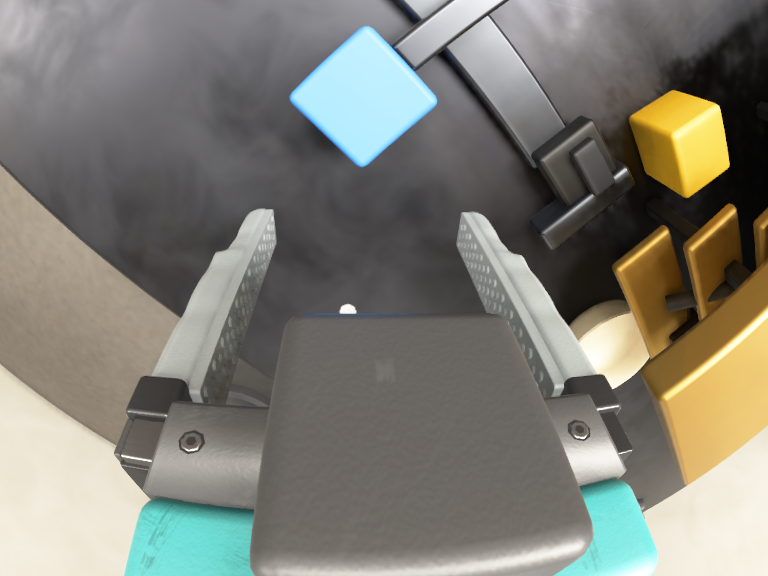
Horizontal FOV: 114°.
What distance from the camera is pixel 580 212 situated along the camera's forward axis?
21.6 centimetres

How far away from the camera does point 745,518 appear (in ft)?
4.81

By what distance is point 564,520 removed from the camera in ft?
0.09

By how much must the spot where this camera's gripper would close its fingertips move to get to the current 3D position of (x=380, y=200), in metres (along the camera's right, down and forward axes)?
(0.005, -0.028, 0.071)

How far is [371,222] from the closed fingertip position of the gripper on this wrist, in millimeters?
81

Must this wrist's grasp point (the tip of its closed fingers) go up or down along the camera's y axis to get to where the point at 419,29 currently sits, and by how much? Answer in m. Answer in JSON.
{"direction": "up", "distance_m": 0.096}

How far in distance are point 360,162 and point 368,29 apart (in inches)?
2.45

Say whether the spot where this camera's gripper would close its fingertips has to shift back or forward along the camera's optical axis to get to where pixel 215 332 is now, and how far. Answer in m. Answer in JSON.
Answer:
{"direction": "back", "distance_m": 0.074}

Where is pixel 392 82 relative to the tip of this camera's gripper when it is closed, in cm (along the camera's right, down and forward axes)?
(1.1, -6.3, -1.4)

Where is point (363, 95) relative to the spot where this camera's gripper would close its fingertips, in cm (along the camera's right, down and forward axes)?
(-0.2, -5.8, -1.1)

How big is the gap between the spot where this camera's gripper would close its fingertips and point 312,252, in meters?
0.10

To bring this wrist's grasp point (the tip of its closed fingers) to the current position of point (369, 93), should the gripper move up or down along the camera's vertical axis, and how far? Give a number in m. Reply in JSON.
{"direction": "up", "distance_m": 0.059}

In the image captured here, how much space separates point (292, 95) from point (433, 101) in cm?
6.3

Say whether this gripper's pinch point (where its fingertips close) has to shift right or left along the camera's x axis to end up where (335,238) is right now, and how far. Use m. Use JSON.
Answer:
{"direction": "left", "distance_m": 0.025}

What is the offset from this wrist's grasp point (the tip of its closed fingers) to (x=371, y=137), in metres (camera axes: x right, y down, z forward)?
(0.001, -0.042, 0.001)

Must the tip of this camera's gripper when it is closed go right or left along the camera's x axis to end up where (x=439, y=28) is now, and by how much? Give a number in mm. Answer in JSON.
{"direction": "right", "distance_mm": 34}

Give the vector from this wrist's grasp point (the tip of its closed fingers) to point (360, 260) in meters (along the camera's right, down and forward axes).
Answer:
(-0.009, 0.008, 0.095)

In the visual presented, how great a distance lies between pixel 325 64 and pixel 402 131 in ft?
0.15

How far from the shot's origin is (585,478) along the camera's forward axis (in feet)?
0.17

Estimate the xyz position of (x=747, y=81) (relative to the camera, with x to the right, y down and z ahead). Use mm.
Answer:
(298, -169, 182)
